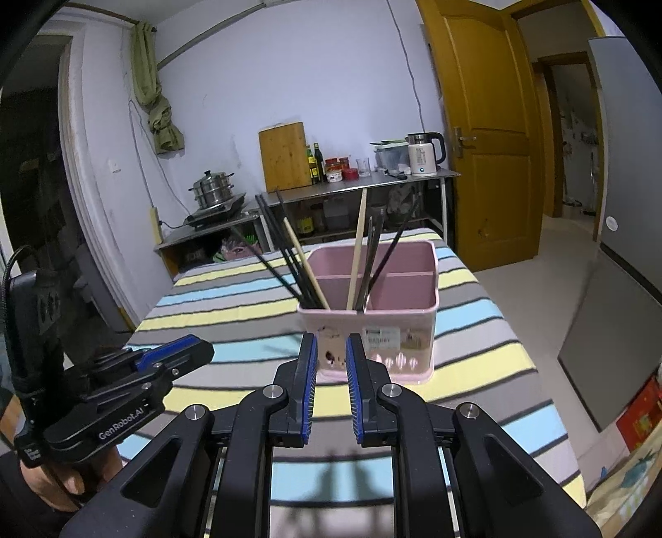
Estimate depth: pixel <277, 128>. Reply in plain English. That's 1.4 m.
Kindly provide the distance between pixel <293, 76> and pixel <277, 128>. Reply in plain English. About 0.4 m apart.
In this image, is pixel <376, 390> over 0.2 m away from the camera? No.
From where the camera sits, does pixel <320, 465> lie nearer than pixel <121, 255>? Yes.
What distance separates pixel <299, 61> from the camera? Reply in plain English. I'd estimate 1.2 m.
